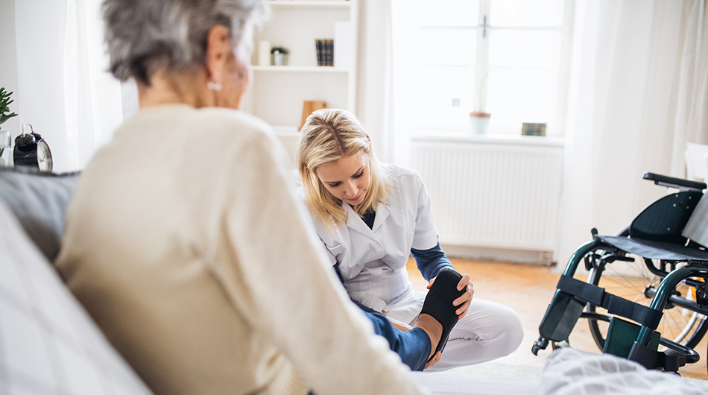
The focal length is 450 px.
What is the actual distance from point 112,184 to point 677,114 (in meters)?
3.29

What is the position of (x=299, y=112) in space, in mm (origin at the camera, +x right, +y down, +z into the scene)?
(-394, -617, 3301)

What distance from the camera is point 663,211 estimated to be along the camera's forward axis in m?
1.85

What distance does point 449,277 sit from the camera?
1154mm

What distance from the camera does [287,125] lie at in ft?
10.9

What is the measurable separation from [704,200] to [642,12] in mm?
1569

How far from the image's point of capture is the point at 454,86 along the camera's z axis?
336 cm

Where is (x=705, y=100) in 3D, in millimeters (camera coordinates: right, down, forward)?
(2151, -591, 2770)

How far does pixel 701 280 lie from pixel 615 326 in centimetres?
47

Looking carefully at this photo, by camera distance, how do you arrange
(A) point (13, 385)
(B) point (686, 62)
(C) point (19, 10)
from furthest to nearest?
(B) point (686, 62) → (C) point (19, 10) → (A) point (13, 385)

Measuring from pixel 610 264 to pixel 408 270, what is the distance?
133cm

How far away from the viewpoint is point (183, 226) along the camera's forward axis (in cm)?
47

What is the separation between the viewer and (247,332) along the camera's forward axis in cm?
55

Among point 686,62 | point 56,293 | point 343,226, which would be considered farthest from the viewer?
point 686,62

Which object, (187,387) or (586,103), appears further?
(586,103)

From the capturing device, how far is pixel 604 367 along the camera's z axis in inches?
27.8

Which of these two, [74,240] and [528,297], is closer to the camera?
[74,240]

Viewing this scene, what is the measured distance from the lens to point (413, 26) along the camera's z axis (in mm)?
3004

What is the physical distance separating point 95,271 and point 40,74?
2.25m

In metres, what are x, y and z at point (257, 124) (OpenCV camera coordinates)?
(-0.11, -0.08, 0.52)

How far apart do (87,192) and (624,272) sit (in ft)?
11.0

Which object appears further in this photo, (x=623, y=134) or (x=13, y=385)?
(x=623, y=134)

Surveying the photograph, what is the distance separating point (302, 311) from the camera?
1.63 ft
